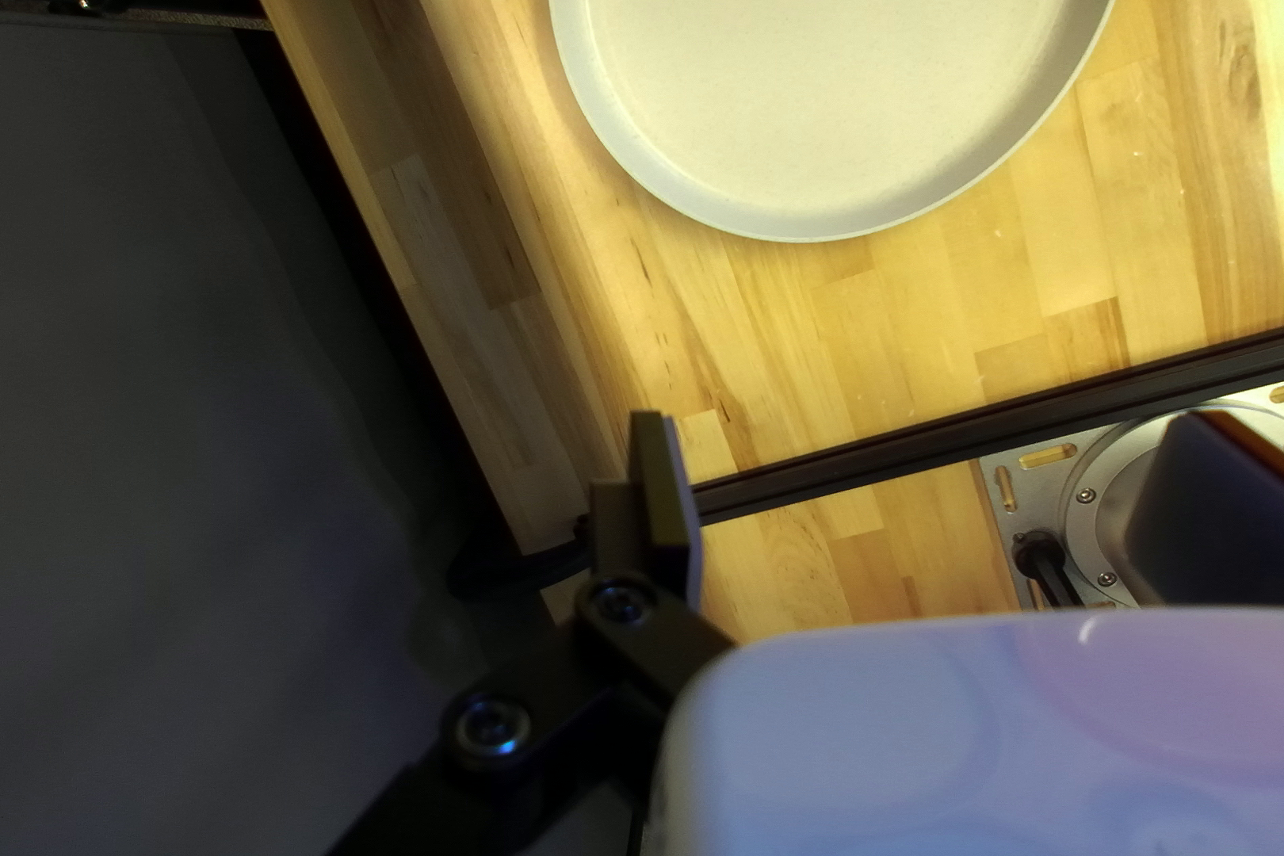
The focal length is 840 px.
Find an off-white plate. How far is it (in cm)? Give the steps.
Pixel: (804, 117)
Endpoints: (589, 120), (1041, 120)
Apparent size = 1041 − 589 = 452 px
Real size ≈ 21.4 cm
Depth = focal length × real size / apparent size = 840 × 21.4 / 452 = 39.8 cm
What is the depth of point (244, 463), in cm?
49.6
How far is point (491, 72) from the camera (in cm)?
44.1
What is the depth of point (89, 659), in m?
0.369
